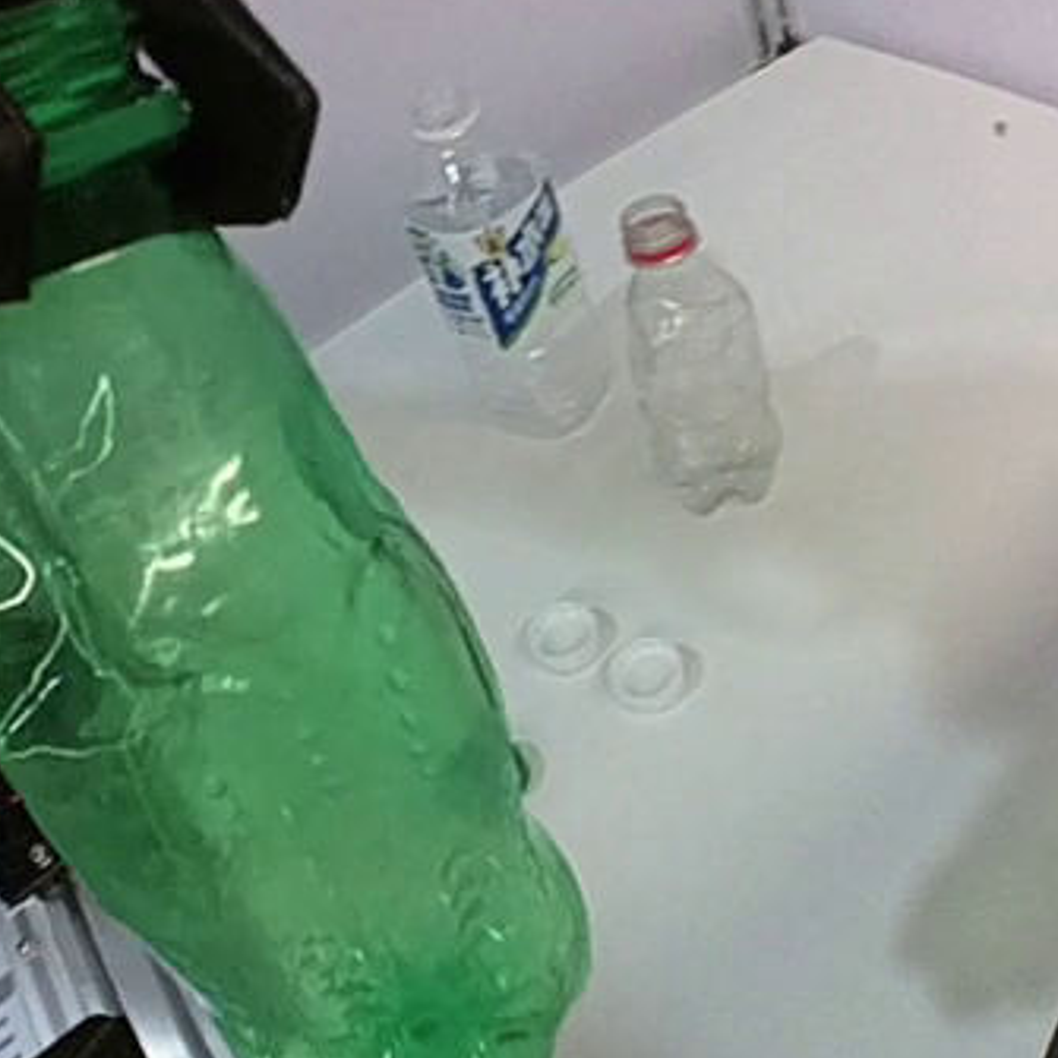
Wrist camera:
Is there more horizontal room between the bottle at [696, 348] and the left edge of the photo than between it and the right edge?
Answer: yes
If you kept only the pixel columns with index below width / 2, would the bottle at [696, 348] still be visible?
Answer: no
